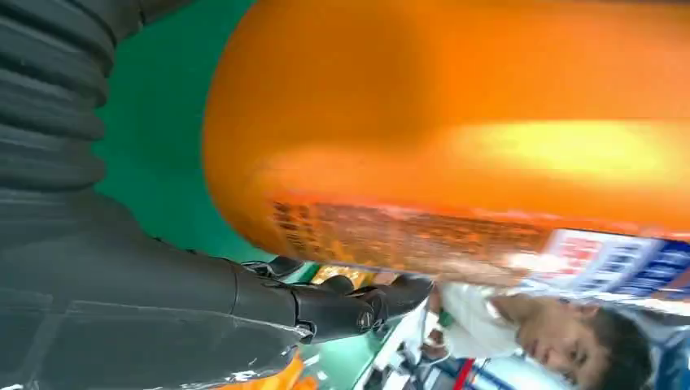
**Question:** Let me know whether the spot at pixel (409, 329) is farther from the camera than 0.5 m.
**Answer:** yes

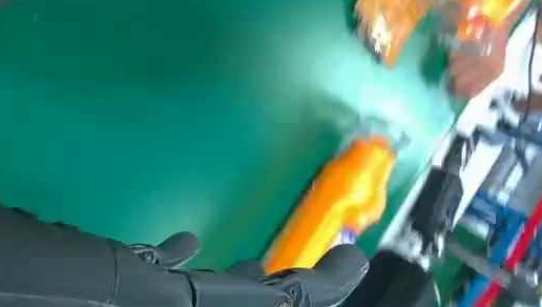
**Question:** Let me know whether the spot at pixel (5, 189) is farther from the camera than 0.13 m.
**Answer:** yes

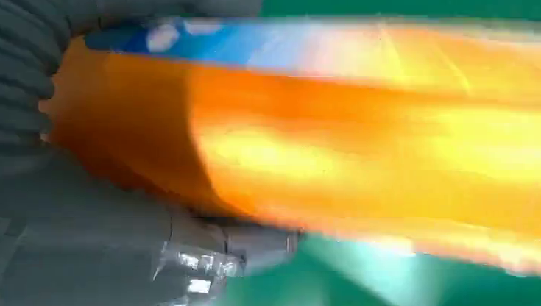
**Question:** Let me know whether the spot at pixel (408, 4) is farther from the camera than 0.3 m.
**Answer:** no

